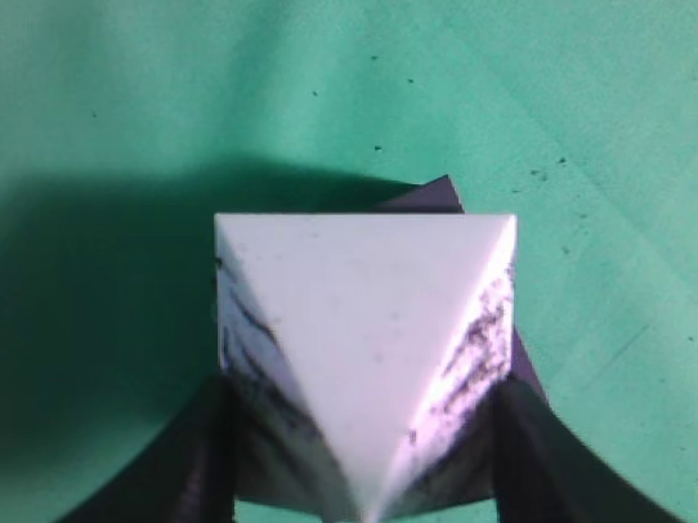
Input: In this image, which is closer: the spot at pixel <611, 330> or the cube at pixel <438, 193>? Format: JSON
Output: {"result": "cube at pixel <438, 193>"}
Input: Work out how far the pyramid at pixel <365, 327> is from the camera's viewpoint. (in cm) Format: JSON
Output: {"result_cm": 10}
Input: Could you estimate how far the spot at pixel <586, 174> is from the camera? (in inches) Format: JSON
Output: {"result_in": 8}
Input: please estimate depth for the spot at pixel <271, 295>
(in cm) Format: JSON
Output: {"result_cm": 11}
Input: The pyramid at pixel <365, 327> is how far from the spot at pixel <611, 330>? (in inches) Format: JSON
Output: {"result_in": 5}
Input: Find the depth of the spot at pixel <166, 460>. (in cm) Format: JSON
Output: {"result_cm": 9}
